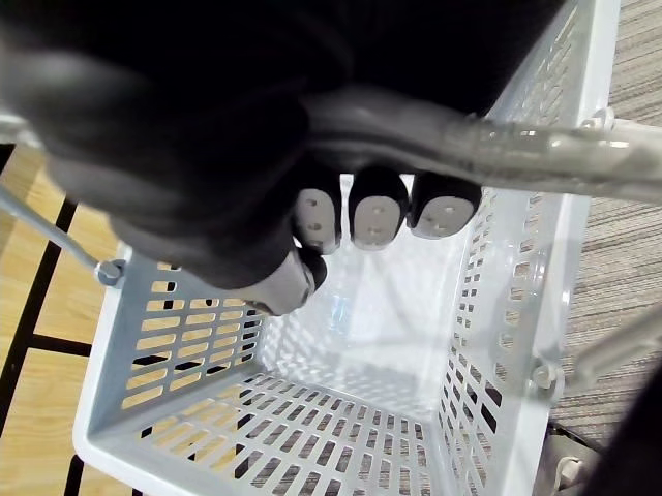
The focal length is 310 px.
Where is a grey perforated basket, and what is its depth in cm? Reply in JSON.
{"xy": [391, 388], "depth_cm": 32.9}
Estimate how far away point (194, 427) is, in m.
0.24
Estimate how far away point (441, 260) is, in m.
0.33
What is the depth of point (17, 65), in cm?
3.8
